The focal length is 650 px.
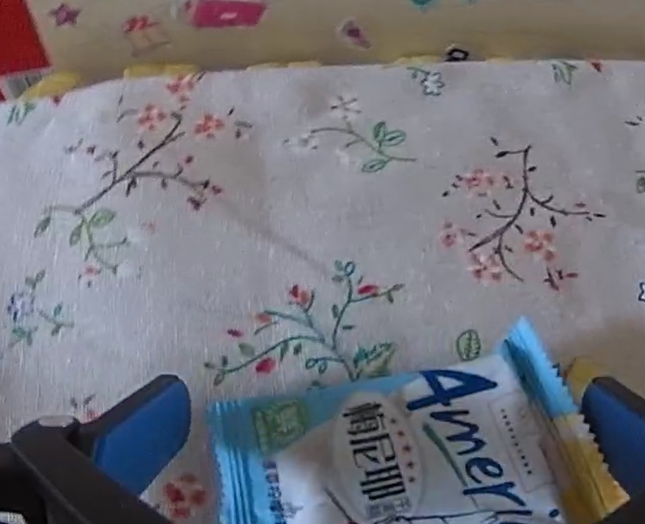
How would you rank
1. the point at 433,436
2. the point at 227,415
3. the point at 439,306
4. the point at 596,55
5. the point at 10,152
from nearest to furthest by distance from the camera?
the point at 433,436 < the point at 227,415 < the point at 439,306 < the point at 10,152 < the point at 596,55

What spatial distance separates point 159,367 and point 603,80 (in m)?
0.187

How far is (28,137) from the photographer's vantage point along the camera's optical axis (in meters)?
0.205

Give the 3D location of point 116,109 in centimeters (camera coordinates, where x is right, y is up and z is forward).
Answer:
(-7.1, 5.1, 20.6)

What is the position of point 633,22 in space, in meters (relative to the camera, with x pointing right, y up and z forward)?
(0.122, 0.095, 0.221)

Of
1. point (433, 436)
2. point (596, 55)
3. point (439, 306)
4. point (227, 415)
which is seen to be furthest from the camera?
point (596, 55)

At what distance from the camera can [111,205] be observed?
190 millimetres

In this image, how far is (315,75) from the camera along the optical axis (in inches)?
8.49

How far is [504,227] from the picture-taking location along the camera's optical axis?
0.632 feet

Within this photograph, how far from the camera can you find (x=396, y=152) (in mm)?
205

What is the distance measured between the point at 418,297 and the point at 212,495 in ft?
0.260

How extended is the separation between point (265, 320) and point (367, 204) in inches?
1.90

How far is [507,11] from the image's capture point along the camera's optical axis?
218 mm

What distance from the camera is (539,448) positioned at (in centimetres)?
13.3

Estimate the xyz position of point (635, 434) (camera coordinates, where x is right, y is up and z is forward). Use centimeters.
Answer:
(5.7, -3.3, 10.5)

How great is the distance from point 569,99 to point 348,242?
10.2cm

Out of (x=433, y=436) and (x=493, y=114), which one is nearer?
(x=433, y=436)

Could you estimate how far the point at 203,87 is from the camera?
0.212 meters

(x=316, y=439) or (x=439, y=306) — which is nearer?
(x=316, y=439)

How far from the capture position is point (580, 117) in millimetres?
215

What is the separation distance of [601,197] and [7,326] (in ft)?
0.630

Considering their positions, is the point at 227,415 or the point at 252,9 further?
the point at 252,9

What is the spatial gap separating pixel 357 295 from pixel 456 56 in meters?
0.114
